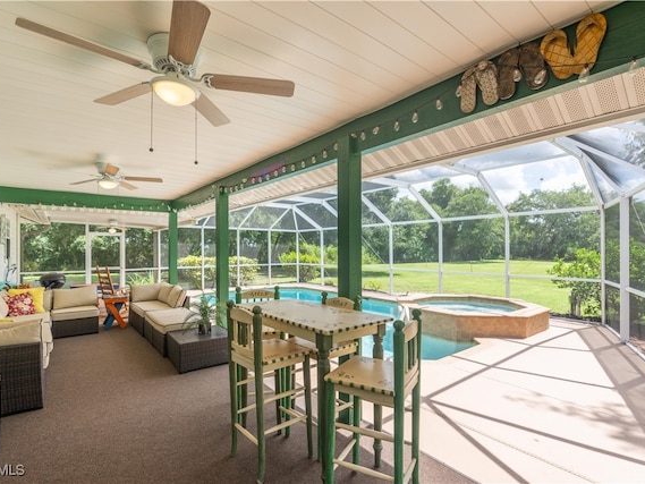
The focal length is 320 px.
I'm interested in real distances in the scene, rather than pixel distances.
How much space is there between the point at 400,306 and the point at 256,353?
563 centimetres

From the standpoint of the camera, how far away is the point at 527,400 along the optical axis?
342 centimetres

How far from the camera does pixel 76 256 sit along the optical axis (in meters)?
9.46

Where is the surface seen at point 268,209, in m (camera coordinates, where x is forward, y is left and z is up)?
(12.40, 2.16, 1.30)

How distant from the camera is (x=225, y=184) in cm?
574

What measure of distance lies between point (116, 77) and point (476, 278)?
34.3 feet

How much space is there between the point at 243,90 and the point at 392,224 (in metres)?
8.18

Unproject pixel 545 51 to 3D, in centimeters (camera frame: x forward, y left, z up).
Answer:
(197, -134, 115)

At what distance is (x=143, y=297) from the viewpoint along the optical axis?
6.70 m

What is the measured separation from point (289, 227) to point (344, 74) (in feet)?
36.0

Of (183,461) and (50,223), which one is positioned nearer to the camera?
(183,461)

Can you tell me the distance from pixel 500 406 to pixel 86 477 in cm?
365

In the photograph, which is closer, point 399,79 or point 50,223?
point 399,79

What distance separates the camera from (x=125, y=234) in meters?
10.1

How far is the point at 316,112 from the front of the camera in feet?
10.2

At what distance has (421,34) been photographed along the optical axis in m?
1.99

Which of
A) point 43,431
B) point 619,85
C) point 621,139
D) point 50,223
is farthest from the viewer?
point 50,223

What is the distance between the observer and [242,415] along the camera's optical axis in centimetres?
288

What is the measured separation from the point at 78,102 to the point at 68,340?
182 inches

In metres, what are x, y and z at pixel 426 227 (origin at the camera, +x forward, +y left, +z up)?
(10.13, -3.28, 0.47)

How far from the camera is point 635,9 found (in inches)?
67.4

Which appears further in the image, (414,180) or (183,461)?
(414,180)

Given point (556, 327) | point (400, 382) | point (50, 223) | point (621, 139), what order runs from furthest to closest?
point (50, 223), point (556, 327), point (621, 139), point (400, 382)
